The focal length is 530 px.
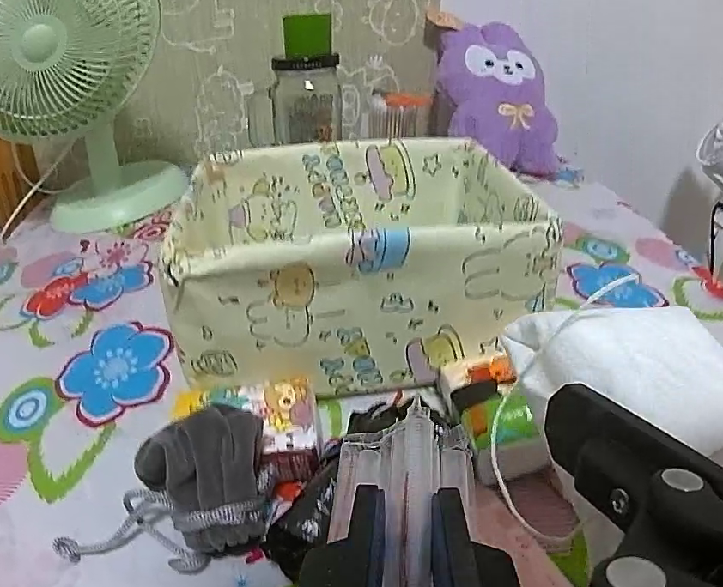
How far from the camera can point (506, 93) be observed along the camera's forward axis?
566 millimetres

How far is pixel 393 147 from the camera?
36.0cm

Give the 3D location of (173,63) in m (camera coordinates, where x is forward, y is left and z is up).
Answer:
(0.598, 0.240, 0.298)

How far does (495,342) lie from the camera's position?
27.6cm

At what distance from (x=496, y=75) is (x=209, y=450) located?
0.537 meters

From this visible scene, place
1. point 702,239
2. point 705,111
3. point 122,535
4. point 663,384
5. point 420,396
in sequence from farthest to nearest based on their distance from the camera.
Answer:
point 702,239
point 705,111
point 420,396
point 122,535
point 663,384

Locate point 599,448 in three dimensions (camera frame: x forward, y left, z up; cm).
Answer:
(8.7, -4.4, -2.8)

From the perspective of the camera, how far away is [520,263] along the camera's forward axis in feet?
0.813

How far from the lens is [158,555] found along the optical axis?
201 millimetres

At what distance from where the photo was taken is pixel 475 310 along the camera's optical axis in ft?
0.854

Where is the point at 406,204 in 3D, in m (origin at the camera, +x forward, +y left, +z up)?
(0.378, -0.032, 0.064)

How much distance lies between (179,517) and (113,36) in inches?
15.76

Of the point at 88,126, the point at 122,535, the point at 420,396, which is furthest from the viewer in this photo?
the point at 88,126

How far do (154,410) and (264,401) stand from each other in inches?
3.08

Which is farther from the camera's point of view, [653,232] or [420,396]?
[653,232]

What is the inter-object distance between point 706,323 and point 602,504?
1.098 feet

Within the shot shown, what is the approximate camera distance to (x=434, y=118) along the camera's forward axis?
68.8 centimetres

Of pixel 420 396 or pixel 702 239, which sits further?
pixel 702 239

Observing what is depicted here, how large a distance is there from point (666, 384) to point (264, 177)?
0.303 metres

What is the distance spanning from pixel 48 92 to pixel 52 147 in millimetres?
261

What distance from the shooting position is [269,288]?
0.234 metres

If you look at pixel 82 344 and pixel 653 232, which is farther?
pixel 653 232

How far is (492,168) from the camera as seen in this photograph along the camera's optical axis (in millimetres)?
322
